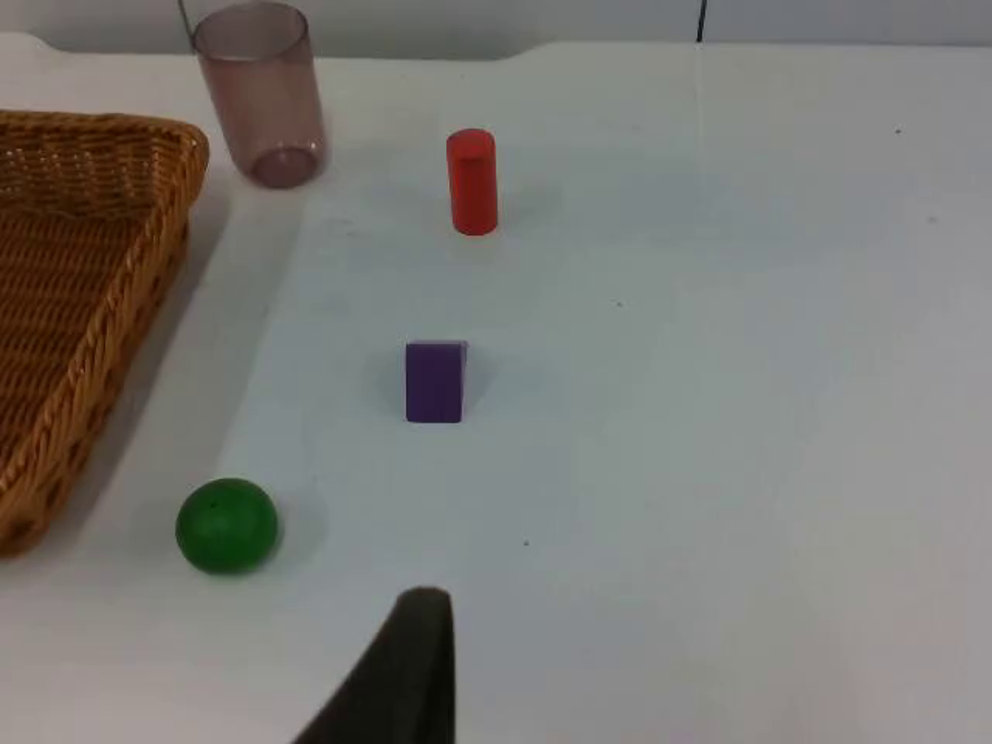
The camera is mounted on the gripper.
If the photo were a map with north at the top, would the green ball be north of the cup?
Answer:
no
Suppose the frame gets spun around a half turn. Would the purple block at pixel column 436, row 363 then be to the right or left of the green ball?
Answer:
left
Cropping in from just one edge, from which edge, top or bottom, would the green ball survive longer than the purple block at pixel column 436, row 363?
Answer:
top
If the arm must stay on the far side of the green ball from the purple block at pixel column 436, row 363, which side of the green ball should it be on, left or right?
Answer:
left
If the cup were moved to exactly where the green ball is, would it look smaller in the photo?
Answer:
no
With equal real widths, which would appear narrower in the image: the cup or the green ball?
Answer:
the cup
